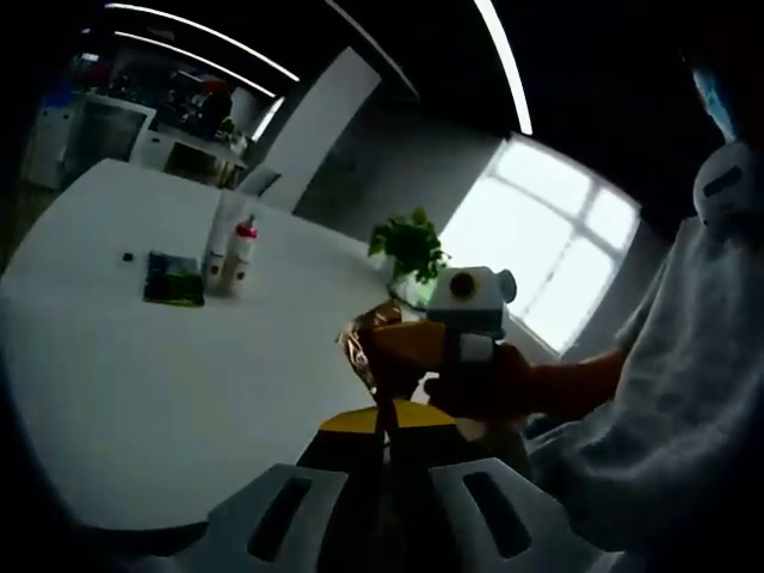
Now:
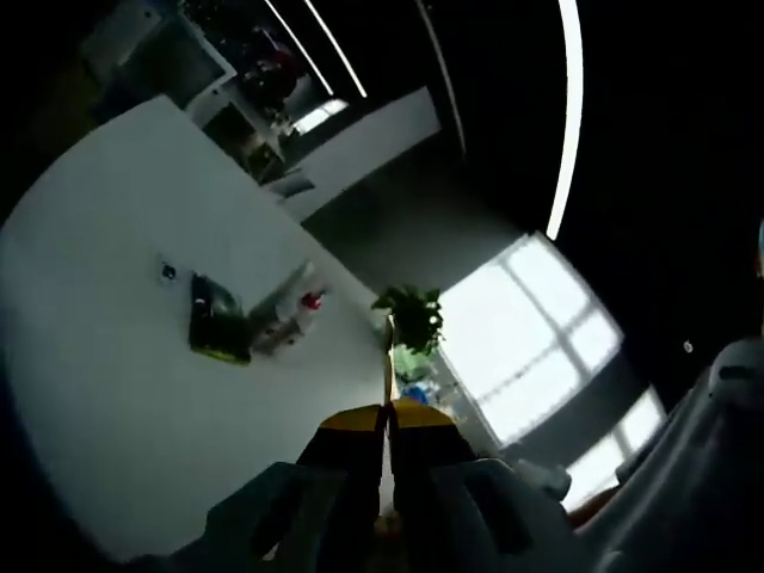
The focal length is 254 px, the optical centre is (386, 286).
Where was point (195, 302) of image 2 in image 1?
[151, 270]
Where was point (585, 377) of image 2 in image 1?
[617, 260]
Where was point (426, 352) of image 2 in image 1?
[433, 274]
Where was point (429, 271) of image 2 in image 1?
[426, 209]
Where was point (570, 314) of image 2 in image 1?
[578, 201]
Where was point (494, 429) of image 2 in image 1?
[546, 340]
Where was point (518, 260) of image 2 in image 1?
[508, 167]
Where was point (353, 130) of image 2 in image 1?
[299, 113]
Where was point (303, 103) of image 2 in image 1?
[252, 116]
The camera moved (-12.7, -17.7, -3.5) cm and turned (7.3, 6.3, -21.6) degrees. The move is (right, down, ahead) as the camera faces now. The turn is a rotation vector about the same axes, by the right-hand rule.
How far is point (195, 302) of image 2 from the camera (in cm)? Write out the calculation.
Match in image 1: (151, 270)
Lens distortion: too large to triangulate
Depth by eye ≈ 30.7 cm
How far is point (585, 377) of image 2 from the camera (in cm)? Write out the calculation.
Match in image 1: (617, 260)
Lens distortion: too large to triangulate
Depth by eye ≈ 188.1 cm
